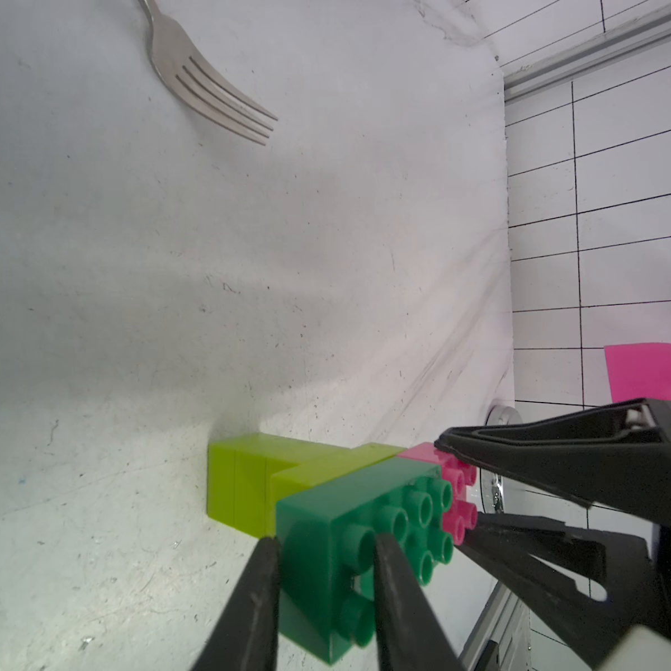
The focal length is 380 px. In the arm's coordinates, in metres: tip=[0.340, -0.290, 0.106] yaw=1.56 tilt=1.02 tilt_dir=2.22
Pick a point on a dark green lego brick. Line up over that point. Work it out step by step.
Dark green lego brick: pixel (396, 497)
Going straight down, the gripper lands at: (320, 550)
Gap right in the picture ≈ 0.023 m
Gap up in the picture ≈ 0.008 m
Picture right, in the arm's axes = (cos(yaw), sin(yaw)) = (cos(1.56), sin(1.56)) = (0.011, 1.000)
Picture up, in the arm's axes = (-sin(yaw), cos(yaw)) = (-1.000, 0.011)
Move = gap right × picture right + gap up × picture up = 0.023 × (0.011, 1.000) + 0.008 × (-1.000, 0.011) = (-0.008, 0.023) m
Target = tip + move = (0.340, -0.290) + (-0.008, 0.023) = (0.332, -0.267) m
Length of the move = √((-0.008)² + 0.023²) = 0.024 m
Lined up already (within 0.02 m)? 0.024 ≥ 0.02, so no
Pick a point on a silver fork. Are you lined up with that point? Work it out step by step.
Silver fork: pixel (187, 73)
Going straight down, the gripper lands at: (320, 550)
Gap right in the picture ≈ 0.008 m (measured in the arm's xy plane; from this camera angle, the point appears left of the landing spot)
Gap up in the picture ≈ 0.163 m
Picture right, in the arm's axes = (cos(yaw), sin(yaw)) = (cos(1.56), sin(1.56)) = (0.011, 1.000)
Picture up, in the arm's axes = (-sin(yaw), cos(yaw)) = (-1.000, 0.011)
Move = gap right × picture right + gap up × picture up = 0.008 × (0.011, 1.000) + 0.163 × (-1.000, 0.011) = (-0.163, 0.010) m
Target = tip + move = (0.340, -0.290) + (-0.163, 0.010) = (0.177, -0.280) m
Length of the move = √((-0.163)² + 0.010²) = 0.163 m
Lined up (within 0.02 m)? 0.163 ≥ 0.02, so no
